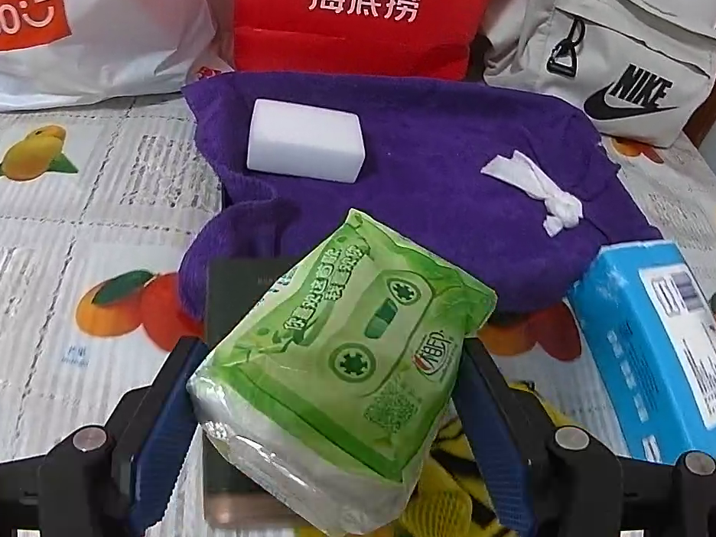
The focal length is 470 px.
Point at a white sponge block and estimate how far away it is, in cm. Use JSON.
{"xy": [305, 140], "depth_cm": 32.2}
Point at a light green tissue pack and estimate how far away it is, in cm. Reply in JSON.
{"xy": [346, 375], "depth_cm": 9.8}
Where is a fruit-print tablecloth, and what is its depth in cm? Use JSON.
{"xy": [32, 276], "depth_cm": 25.7}
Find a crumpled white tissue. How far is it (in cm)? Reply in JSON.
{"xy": [537, 192], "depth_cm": 36.2}
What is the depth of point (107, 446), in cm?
6.8
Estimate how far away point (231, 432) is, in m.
0.10
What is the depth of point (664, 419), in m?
0.21
